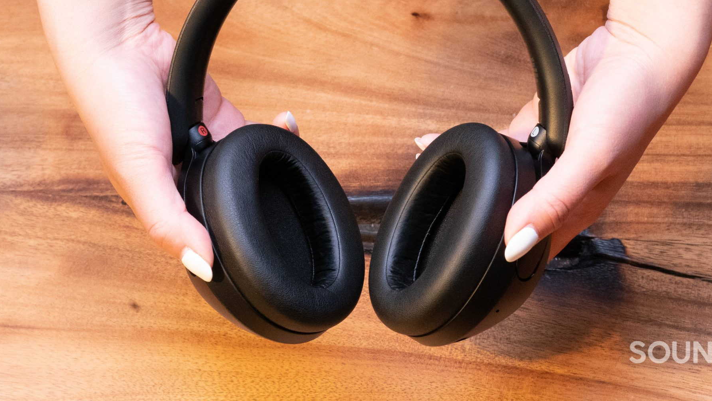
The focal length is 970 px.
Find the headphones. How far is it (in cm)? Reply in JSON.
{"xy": [307, 201], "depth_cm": 46.5}
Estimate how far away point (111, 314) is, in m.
0.53
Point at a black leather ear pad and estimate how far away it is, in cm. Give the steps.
Position in the image: (283, 229)
Edge pixels: (236, 131), (330, 327)
Size in pixels = √((330 − 236)² + (327 − 131)²) = 217 px
Actual size ≈ 9.7 cm
Depth = focal length × actual size / size in pixels = 970 × 9.7 / 217 = 43.4 cm
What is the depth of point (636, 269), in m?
0.52
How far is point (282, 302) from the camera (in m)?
0.41
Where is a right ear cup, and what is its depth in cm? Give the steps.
Position in the image: (453, 238)
Edge pixels: (421, 342), (488, 128)
Size in pixels = √((488 − 421)² + (342 − 128)²) = 224 px
Actual size ≈ 9.7 cm
Depth = focal length × actual size / size in pixels = 970 × 9.7 / 224 = 42.0 cm
